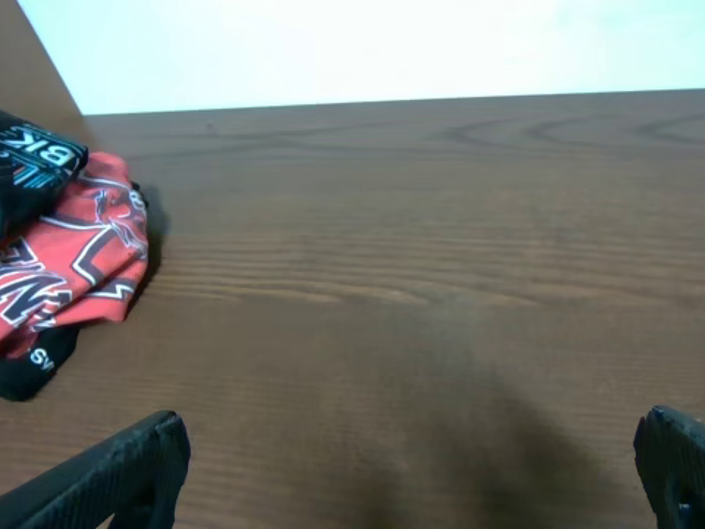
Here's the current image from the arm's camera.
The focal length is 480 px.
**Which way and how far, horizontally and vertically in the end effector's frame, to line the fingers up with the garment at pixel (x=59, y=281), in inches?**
left by 9.1in, then down by 2.8in

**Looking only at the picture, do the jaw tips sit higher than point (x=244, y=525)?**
yes

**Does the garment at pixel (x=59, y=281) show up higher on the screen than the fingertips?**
yes

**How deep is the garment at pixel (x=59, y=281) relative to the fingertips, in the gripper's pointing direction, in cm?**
20.0cm

